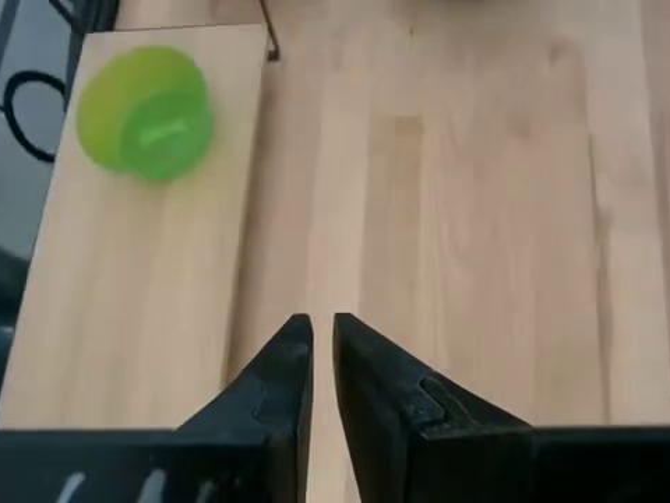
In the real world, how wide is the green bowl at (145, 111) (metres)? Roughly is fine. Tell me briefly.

Just about 0.11 metres.

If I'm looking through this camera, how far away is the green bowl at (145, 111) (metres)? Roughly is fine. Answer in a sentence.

The camera is 0.42 metres from the green bowl at (145, 111).

